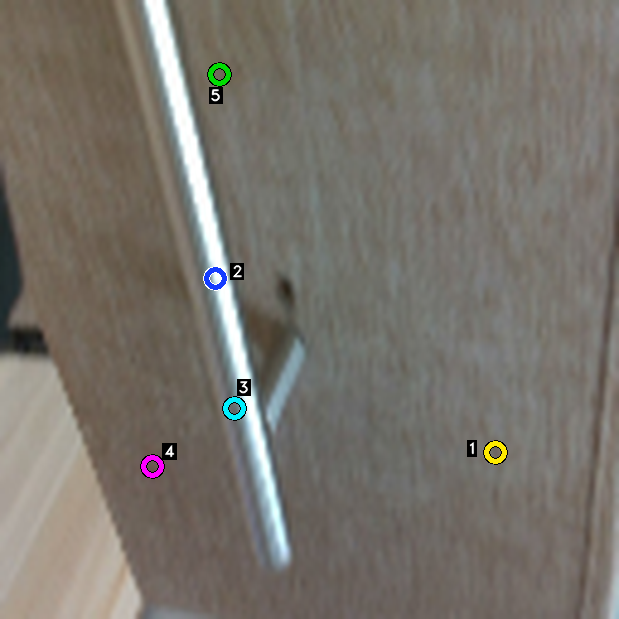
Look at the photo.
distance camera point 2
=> About 14.4 cm
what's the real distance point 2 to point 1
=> About 9.3 cm
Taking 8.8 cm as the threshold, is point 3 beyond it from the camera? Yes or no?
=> Yes
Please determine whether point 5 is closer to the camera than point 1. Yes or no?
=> Yes
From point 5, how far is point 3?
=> About 6.5 cm
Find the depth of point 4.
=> About 23.7 cm
